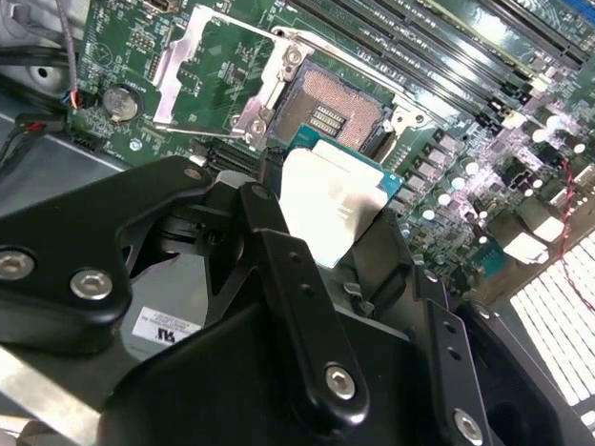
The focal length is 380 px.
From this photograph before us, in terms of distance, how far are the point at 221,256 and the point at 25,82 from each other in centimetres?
22.5

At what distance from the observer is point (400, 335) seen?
0.097 meters

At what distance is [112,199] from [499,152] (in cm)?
22.8

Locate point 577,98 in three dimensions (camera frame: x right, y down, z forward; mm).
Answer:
(160, -71, 213)

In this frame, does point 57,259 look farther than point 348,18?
No

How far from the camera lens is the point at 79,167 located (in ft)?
0.756

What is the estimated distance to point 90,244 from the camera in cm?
7.0

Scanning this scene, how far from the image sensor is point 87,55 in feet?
0.700

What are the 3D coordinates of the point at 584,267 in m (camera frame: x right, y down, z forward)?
(0.166, 0.026, 0.217)

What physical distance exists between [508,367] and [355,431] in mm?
60

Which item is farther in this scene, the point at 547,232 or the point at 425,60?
the point at 547,232

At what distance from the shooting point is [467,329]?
4.53 inches

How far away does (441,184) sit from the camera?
0.814 ft

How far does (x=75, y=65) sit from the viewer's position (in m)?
0.217

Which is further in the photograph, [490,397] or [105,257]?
[490,397]

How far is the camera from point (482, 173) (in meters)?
0.243

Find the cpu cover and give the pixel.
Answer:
(175,74)

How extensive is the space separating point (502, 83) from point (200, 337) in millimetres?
215
